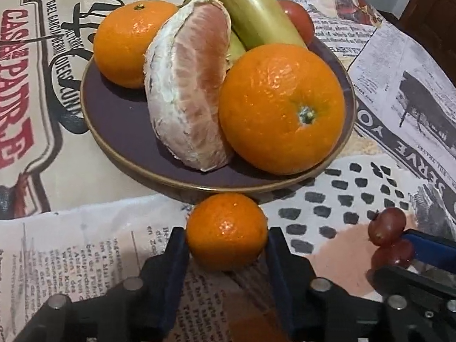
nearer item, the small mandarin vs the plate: the small mandarin
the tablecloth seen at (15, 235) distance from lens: 11.3 centimetres
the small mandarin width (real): 3.6 centimetres
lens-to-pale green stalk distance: 14.1 centimetres
